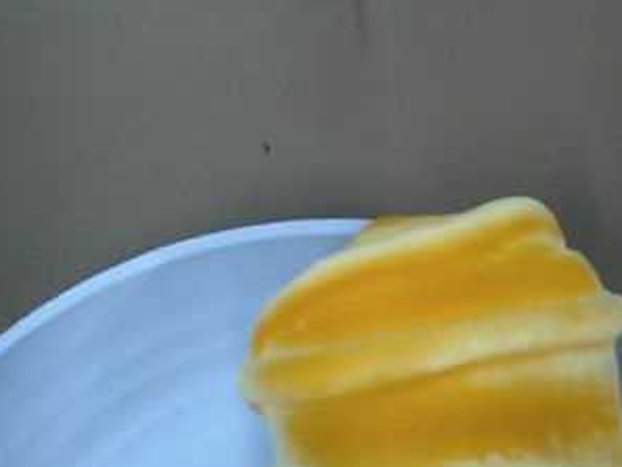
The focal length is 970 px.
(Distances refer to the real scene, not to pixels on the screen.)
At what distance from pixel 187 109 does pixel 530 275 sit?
9.4 cm

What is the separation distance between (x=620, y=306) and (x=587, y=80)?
0.071 m

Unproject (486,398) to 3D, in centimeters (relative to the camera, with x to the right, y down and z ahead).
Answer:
(2.7, 2.5, 14.7)

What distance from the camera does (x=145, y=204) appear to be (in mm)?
213

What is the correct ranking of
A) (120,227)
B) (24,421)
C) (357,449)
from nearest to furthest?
(357,449) < (24,421) < (120,227)

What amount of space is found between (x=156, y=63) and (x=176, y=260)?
0.182 ft

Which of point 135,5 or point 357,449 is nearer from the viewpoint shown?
point 357,449

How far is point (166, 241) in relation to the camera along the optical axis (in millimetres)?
212

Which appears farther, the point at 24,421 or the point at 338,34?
the point at 338,34

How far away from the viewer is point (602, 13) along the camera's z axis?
0.216 meters

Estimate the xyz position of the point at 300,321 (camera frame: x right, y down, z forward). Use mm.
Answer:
(-2, 14, 156)

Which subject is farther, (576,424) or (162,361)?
(162,361)

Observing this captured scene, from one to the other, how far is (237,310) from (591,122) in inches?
3.41

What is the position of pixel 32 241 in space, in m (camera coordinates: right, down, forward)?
(-0.061, 0.002, 0.213)

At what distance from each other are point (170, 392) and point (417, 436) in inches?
2.75

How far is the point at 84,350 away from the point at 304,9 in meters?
0.089

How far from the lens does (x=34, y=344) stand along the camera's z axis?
0.605ft

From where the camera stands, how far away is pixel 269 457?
0.198 meters

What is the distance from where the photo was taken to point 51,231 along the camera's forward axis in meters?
0.213

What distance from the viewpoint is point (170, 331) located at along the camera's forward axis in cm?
19.3

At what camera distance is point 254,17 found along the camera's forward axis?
219mm

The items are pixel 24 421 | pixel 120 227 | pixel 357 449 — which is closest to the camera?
pixel 357 449

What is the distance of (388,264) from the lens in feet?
0.511
